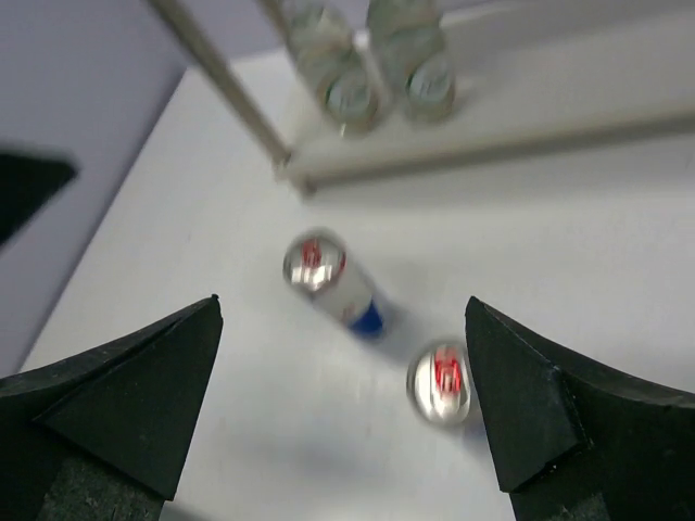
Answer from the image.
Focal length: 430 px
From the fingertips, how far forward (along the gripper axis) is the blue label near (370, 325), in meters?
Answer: Roughly 0.123 m ahead of the tips.
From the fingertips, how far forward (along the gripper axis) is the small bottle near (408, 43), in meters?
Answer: Roughly 0.295 m ahead of the tips.
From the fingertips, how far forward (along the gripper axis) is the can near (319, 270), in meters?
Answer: Roughly 0.120 m ahead of the tips.
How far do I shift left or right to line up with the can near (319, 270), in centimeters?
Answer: 2.4 cm left, roughly.
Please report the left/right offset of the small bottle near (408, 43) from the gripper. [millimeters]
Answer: Roughly 48 mm right.
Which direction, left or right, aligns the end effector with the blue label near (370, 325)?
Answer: I'd say right.
